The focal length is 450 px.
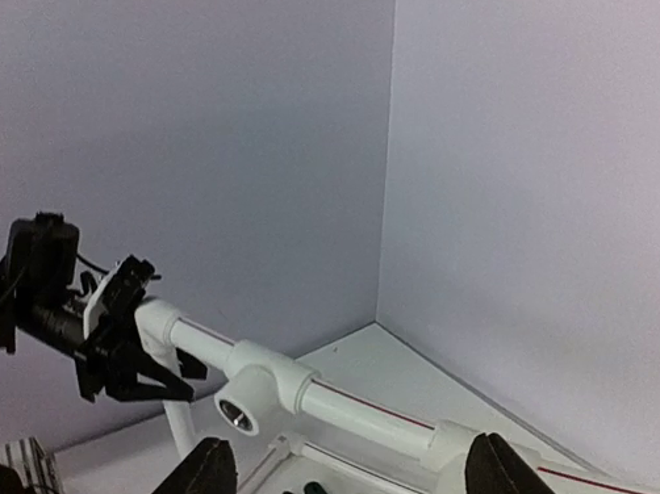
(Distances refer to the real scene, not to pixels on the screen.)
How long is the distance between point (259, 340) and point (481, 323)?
1.330ft

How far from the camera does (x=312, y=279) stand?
0.851 m

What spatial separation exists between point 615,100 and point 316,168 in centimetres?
48.4

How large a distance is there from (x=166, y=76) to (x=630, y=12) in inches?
23.89

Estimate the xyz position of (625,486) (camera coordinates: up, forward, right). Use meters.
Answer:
(-0.138, 0.192, 0.164)

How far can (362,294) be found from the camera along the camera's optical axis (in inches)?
37.51

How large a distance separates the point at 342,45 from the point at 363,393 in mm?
609

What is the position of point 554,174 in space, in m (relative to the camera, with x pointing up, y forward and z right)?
(0.101, 0.576, 0.314)

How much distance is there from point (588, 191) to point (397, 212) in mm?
390

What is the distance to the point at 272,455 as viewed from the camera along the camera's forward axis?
64.2 cm

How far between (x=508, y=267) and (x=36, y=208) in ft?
2.286

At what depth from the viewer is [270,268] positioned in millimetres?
781

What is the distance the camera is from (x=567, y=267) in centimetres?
59.4

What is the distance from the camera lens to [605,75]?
0.473 metres

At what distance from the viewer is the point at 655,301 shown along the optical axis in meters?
0.488

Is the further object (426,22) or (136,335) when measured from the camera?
(426,22)

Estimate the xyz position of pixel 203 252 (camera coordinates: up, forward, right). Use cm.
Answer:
(-1.0, 68.9, -19.8)

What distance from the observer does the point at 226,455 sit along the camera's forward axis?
3.69 inches

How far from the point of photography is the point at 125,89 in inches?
20.56

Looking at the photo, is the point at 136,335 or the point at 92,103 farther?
the point at 92,103

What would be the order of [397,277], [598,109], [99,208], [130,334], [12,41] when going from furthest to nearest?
[397,277] → [99,208] → [598,109] → [12,41] → [130,334]

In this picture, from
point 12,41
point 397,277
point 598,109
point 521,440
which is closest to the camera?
point 12,41

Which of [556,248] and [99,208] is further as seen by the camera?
[556,248]
